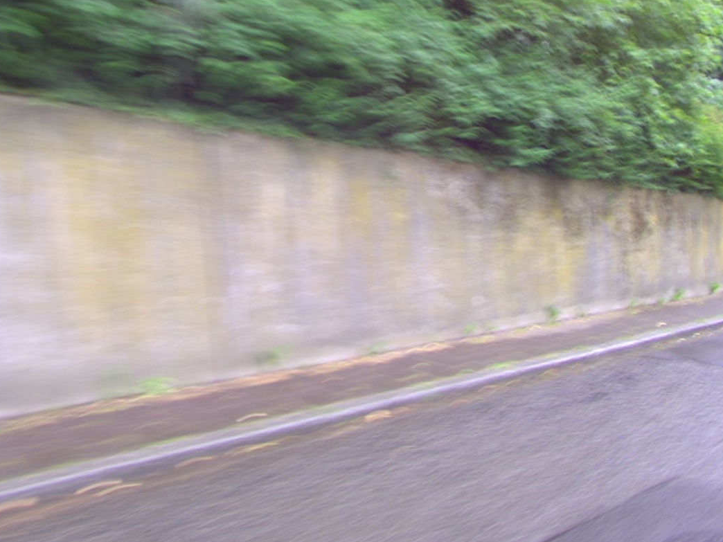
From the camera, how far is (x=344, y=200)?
7057mm

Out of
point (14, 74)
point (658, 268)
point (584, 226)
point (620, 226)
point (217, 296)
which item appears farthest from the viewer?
point (658, 268)

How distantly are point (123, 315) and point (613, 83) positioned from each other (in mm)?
7862

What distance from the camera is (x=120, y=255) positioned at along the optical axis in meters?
5.27

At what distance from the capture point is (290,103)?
6700 mm

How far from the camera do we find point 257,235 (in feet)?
20.6

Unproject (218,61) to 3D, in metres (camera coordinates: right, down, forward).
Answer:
(-1.16, -1.63, 5.39)

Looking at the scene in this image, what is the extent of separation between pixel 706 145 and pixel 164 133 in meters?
9.99

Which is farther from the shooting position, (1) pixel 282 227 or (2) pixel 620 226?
(2) pixel 620 226

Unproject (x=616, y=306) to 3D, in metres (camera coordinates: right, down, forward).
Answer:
(3.86, 0.50, 11.29)

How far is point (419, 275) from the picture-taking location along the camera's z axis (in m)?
7.93

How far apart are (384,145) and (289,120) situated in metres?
1.34

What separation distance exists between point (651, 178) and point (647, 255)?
128 cm

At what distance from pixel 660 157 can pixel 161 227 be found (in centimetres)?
932

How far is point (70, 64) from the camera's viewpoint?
484cm

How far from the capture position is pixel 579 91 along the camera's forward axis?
967 centimetres

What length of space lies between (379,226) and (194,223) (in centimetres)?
235

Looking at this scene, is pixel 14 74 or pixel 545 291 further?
pixel 545 291

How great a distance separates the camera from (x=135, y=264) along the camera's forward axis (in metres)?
5.37

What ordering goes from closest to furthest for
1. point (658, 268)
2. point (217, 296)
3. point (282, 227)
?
point (217, 296) → point (282, 227) → point (658, 268)

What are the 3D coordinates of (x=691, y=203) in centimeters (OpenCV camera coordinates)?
(588, -121, 1334)

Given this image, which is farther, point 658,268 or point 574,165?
point 658,268

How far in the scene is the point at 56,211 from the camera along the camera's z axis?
16.0 ft
